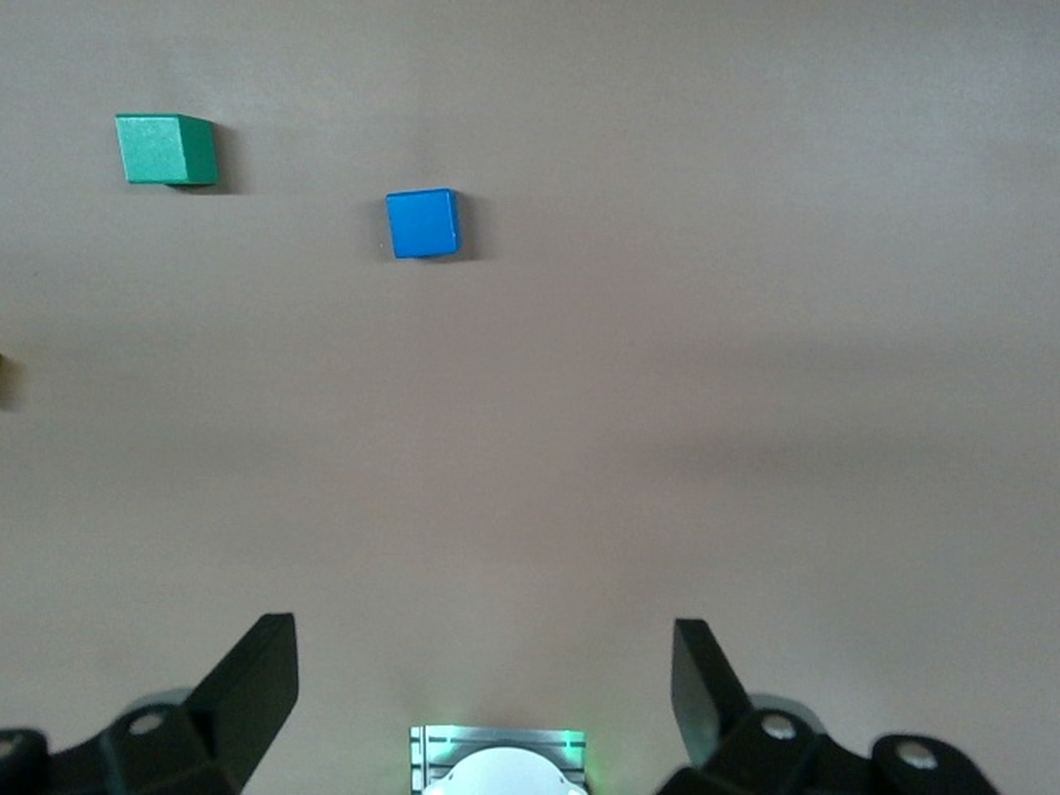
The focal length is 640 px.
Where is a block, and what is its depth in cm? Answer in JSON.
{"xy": [168, 148], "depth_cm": 48.0}
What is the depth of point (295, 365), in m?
0.583
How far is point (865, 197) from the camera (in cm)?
53.8
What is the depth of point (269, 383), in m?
0.589
